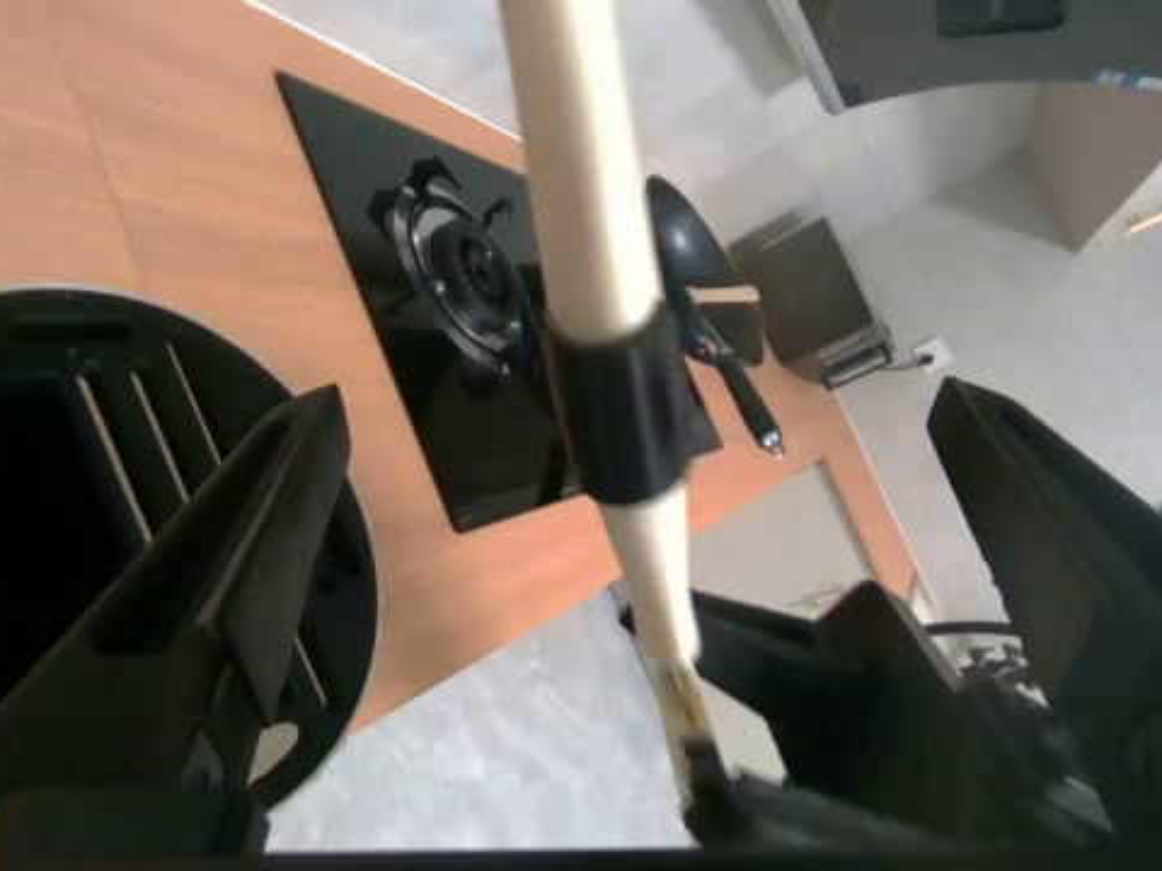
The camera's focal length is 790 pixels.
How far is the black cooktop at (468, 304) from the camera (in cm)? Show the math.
Actual span ≈ 41.0 cm
Edge pixels: (396, 121), (546, 502)
Span in the image = √((546 - 396)² + (502 - 121)²) = 409 px
Distance = focal length · actual span / span in the image = 790 · 41.0 / 409 = 79.2 cm
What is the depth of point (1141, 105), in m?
1.26
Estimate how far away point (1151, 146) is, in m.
1.30
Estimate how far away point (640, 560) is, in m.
0.14
